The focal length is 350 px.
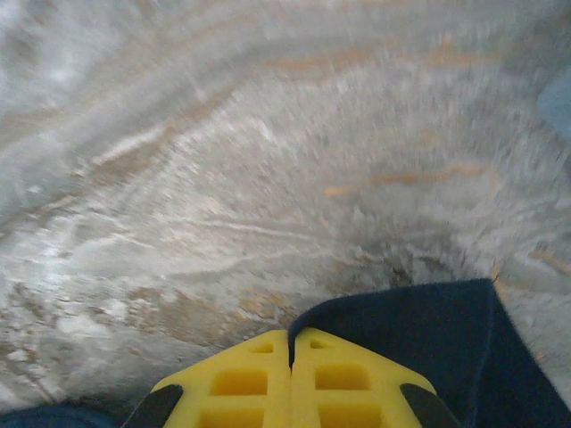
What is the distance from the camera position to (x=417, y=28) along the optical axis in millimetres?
138

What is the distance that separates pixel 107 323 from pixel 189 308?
5.8cm

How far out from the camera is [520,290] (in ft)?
0.449

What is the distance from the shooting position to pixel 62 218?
20.4 cm

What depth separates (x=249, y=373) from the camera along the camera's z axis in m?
0.071

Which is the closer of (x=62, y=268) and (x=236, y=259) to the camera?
(x=236, y=259)

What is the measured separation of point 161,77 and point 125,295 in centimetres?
12.1

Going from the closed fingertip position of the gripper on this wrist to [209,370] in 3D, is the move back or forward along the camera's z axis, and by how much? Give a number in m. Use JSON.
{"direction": "back", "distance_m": 0.024}

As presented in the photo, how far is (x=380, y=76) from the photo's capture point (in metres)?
0.144

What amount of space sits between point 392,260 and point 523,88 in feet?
0.272

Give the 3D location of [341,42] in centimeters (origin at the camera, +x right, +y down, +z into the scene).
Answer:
(2.3, -7.3, 14.7)

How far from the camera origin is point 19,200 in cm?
21.3

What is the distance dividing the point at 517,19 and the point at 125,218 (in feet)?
0.655

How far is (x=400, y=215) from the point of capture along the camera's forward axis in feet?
0.484

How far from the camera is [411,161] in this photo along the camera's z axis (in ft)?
0.472

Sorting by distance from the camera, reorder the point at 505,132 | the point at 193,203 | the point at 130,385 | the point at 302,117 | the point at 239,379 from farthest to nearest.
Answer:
the point at 130,385
the point at 193,203
the point at 302,117
the point at 505,132
the point at 239,379

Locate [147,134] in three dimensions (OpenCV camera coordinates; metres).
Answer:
(-0.072, -0.042, 0.181)

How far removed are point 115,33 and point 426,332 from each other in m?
0.209

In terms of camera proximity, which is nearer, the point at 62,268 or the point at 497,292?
the point at 497,292

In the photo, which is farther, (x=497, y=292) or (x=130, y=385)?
(x=130, y=385)

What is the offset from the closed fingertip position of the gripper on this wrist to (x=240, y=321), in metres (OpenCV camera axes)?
(-0.024, 0.019, 0.083)

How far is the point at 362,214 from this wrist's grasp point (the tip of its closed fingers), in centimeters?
7.6

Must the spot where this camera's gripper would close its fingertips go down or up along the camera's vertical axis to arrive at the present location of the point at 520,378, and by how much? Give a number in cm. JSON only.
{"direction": "down", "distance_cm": 3.0}

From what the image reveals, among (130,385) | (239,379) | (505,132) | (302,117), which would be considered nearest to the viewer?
(239,379)

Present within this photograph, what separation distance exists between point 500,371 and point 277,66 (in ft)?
0.523

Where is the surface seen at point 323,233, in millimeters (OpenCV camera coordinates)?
(17, 9, 158)

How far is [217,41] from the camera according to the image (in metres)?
0.164
